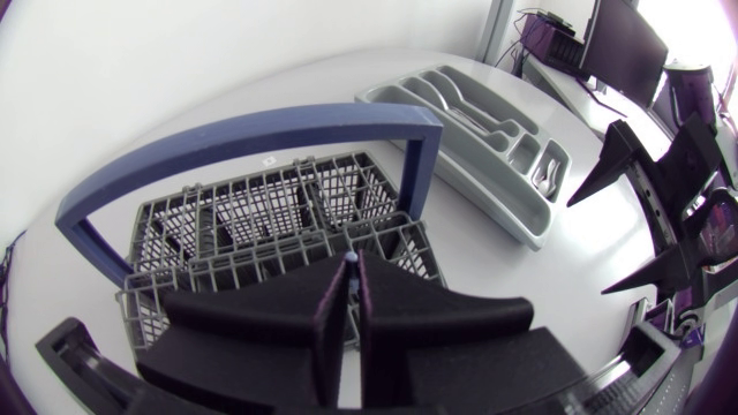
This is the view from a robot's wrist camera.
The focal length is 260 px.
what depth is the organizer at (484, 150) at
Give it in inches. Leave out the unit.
14.2

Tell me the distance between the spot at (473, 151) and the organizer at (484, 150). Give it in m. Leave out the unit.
0.020

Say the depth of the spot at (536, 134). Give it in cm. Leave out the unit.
41.0

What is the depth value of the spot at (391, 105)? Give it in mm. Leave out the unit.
113

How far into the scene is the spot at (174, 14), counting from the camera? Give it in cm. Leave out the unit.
31.7

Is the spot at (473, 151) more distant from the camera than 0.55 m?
No

